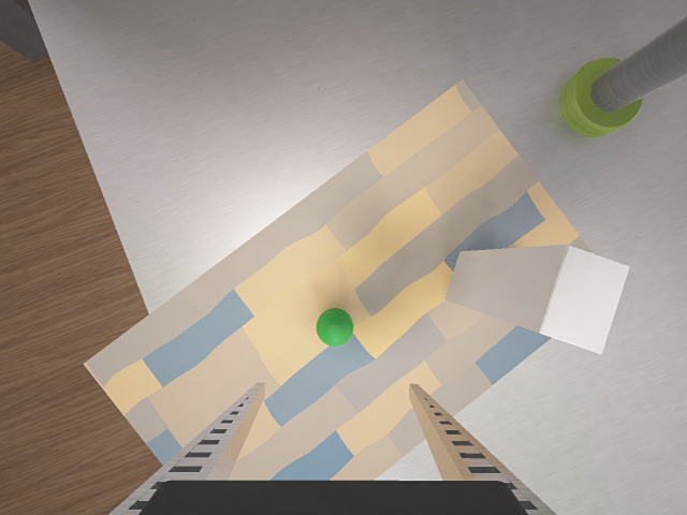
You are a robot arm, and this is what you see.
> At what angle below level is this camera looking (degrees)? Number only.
88
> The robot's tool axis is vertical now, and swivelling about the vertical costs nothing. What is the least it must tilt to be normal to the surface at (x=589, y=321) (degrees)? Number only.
0
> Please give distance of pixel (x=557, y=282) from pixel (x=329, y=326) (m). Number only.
0.201
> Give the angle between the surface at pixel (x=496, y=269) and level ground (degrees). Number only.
90
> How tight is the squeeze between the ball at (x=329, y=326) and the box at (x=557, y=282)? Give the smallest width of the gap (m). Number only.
0.116
